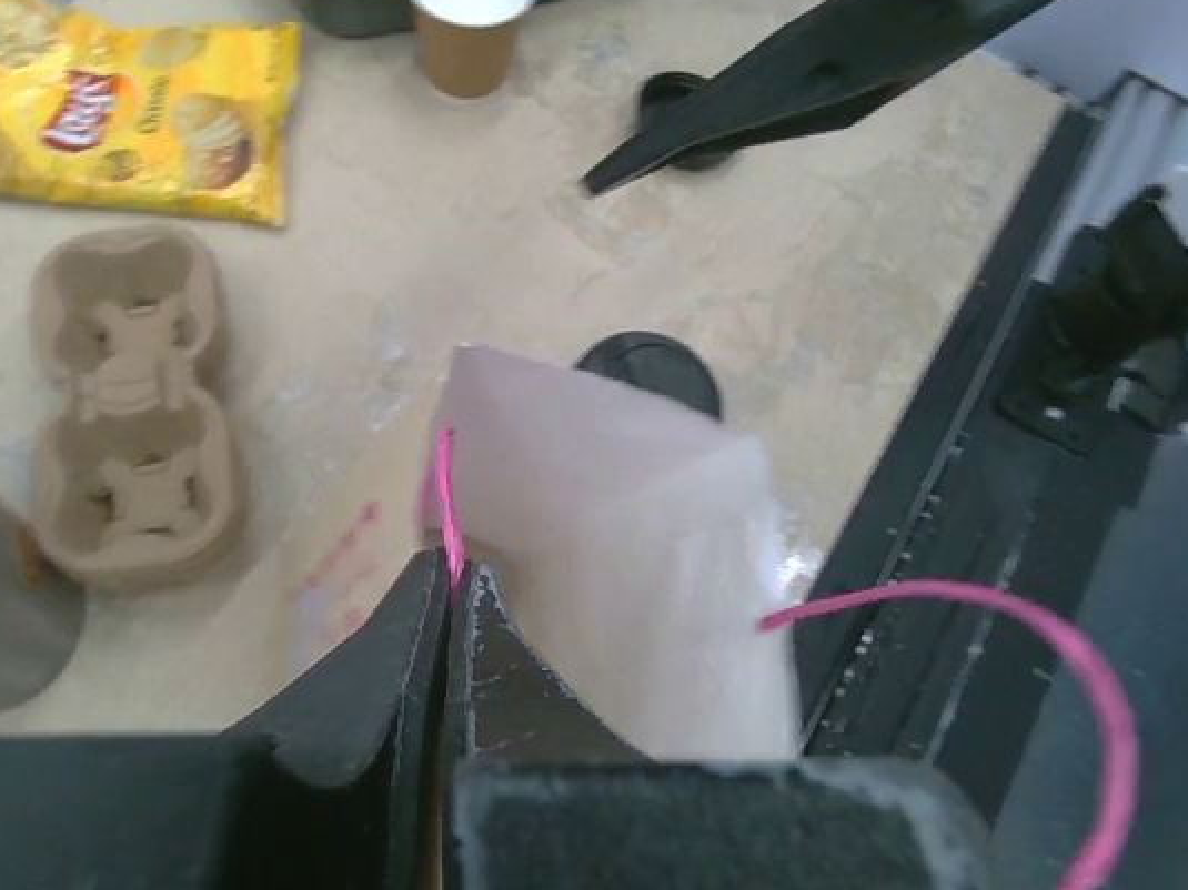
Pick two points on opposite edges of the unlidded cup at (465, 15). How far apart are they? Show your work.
Real span ≈ 8.3 cm
Endpoints: (416, 27), (533, 1)
Apparent span = √((533 - 416)² + (27 - 1)²) = 120 px
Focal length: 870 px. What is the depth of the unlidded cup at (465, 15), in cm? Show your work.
Depth = focal length · real span / apparent span = 870 · 8.3 / 120 = 60.2 cm
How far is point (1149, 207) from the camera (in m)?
0.518
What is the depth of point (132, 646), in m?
0.494
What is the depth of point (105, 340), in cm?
53.5
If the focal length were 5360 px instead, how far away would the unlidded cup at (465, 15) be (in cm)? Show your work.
Depth = focal length · real span / apparent span = 5360 · 8.3 / 120 = 370.7 cm
